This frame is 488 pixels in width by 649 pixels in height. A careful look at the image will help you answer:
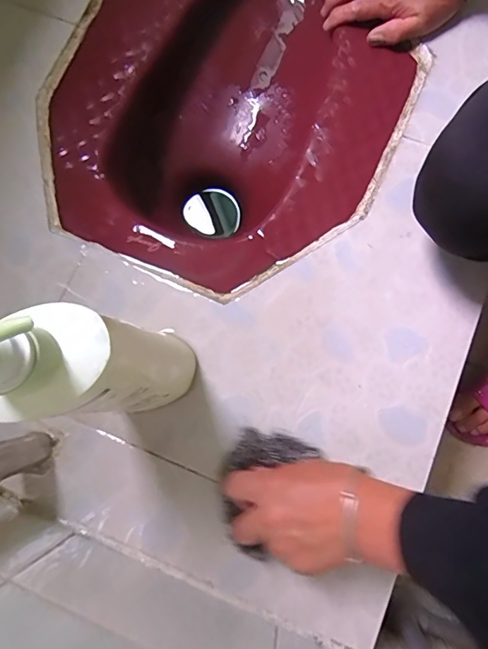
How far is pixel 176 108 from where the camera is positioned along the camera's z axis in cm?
57.3

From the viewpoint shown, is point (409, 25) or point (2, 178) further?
point (2, 178)

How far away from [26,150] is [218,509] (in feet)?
1.427

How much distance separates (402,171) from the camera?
1.487 ft

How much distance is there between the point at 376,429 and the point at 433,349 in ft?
0.315

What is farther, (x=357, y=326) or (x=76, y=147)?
(x=76, y=147)

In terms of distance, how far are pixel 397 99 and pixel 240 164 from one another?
222 millimetres

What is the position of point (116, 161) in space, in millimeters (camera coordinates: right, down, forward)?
(-151, -196, 529)

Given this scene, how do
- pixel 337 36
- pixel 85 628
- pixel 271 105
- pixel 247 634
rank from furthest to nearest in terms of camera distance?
pixel 271 105 → pixel 337 36 → pixel 247 634 → pixel 85 628

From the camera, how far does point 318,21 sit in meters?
0.516

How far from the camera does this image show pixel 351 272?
1.468ft

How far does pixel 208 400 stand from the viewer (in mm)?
443

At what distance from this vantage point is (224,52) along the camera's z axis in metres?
0.574

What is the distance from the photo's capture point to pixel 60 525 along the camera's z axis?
43.7 cm

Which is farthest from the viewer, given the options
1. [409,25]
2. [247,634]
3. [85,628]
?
[409,25]

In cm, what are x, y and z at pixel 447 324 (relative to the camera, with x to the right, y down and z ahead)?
(20.3, -0.1, 42.9)

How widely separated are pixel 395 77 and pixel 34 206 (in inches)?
16.85

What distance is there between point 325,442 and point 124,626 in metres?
0.210

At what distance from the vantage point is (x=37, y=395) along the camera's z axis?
0.237m

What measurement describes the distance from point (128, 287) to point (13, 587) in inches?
10.17

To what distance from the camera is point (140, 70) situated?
0.523 metres

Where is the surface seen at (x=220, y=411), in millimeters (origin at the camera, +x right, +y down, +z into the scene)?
(-21, 83, 439)
